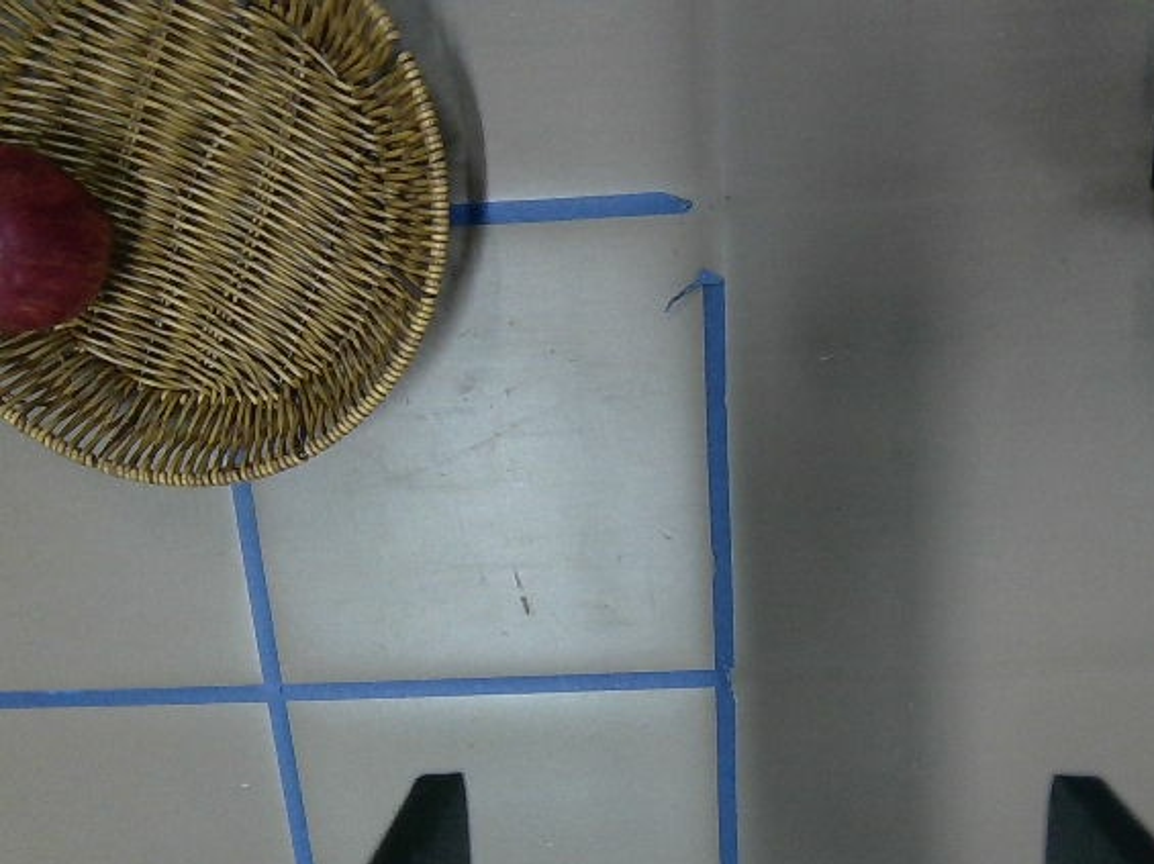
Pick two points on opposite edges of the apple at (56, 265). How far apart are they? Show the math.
True span ≈ 6.5 cm
Edges: (56, 164), (56, 323)
Span in pixels = 323 − 164 = 159 px
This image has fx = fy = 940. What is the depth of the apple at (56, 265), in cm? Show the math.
Depth = focal length × true span ÷ span in pixels = 940 × 6.5 ÷ 159 = 38.4 cm
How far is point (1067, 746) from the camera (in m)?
0.493
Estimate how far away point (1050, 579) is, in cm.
46.8
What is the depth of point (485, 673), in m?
0.489
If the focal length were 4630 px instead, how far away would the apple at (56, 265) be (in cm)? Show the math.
Depth = focal length × true span ÷ span in pixels = 4630 × 6.5 ÷ 159 = 189.3 cm
